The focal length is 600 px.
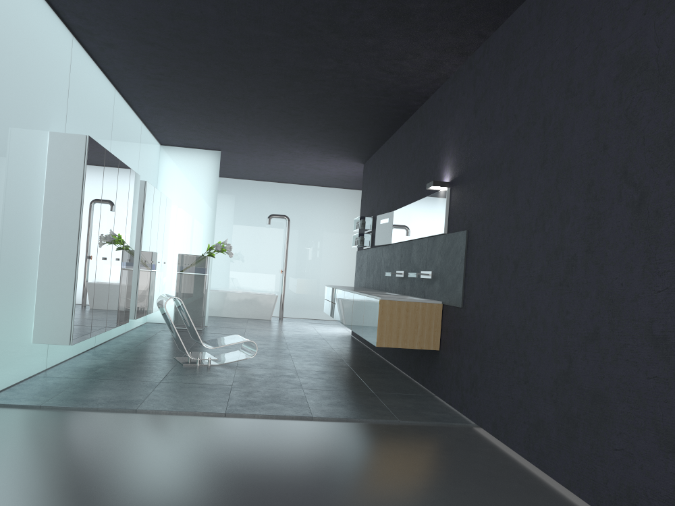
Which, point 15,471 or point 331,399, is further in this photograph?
point 331,399

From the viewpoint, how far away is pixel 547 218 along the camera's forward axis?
4.48 meters

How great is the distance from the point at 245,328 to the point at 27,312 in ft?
23.0

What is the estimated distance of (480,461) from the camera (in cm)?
445

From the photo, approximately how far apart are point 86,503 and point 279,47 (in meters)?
5.14

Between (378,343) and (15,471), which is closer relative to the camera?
(15,471)

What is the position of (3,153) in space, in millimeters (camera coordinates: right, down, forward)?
(-2907, -866, 5240)

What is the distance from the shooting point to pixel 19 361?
5.89 meters

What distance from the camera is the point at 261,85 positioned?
26.8 ft

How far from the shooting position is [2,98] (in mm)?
5144

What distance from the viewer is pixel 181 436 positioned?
455 centimetres

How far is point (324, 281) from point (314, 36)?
11.1 metres

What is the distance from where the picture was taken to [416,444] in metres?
4.78

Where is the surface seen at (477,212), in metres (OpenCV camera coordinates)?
(1.39, -0.40, 5.96)

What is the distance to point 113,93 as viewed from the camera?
8.72m

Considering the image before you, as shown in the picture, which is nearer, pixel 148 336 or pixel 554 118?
pixel 554 118

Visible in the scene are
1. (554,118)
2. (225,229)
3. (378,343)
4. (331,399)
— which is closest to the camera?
(554,118)

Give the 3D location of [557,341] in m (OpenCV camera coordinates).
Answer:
(1.54, 0.62, 4.18)

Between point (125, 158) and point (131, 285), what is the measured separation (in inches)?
85.2

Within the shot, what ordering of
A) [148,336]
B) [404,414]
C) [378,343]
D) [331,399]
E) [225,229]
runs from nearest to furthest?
1. [404,414]
2. [331,399]
3. [378,343]
4. [148,336]
5. [225,229]

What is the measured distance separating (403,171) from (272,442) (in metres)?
5.71

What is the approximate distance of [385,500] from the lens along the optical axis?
11.5 feet

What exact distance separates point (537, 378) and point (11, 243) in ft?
15.5
